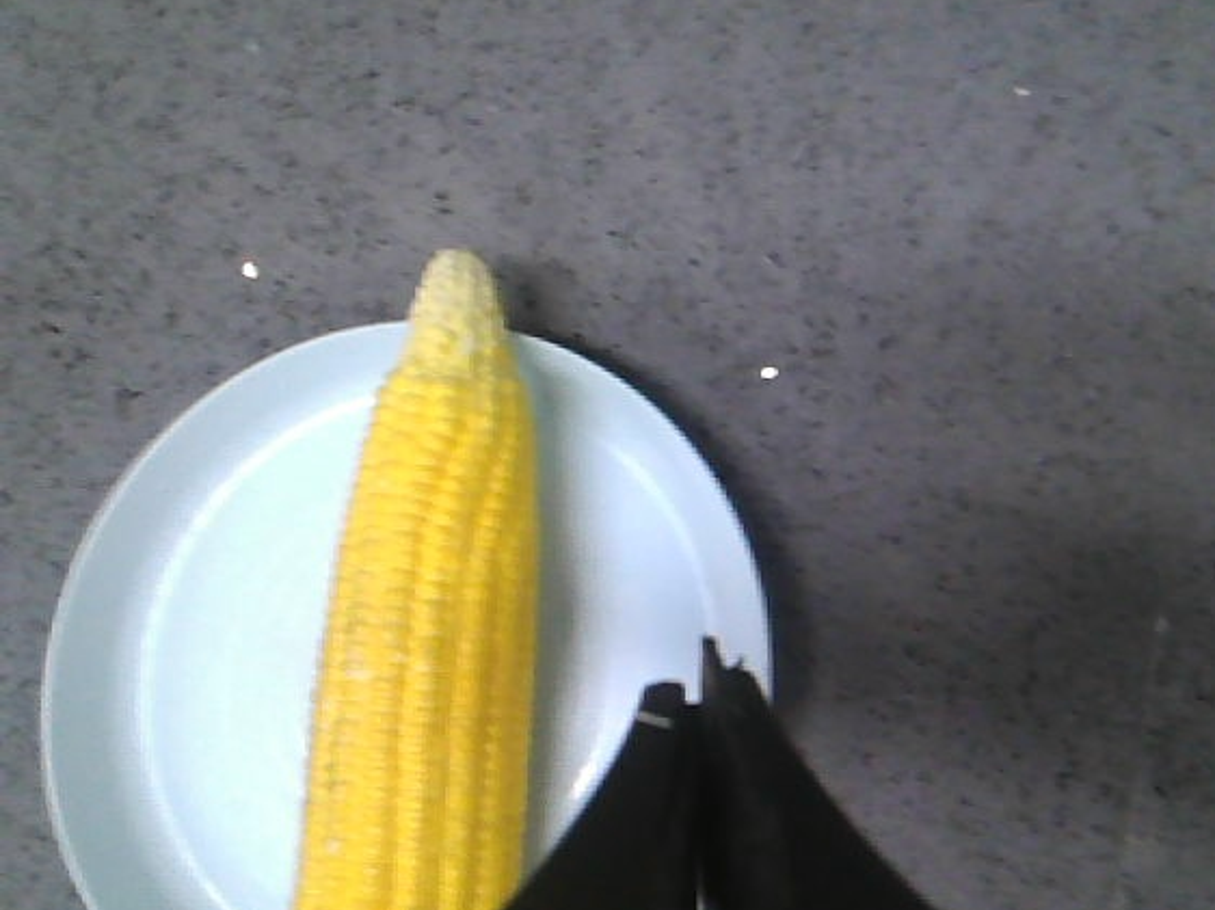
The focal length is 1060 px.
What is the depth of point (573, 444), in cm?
27.7
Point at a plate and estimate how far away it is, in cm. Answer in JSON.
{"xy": [184, 634], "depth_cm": 28.3}
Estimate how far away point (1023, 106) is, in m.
0.282
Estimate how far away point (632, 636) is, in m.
0.269
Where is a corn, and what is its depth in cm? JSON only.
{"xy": [411, 854], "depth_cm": 22.6}
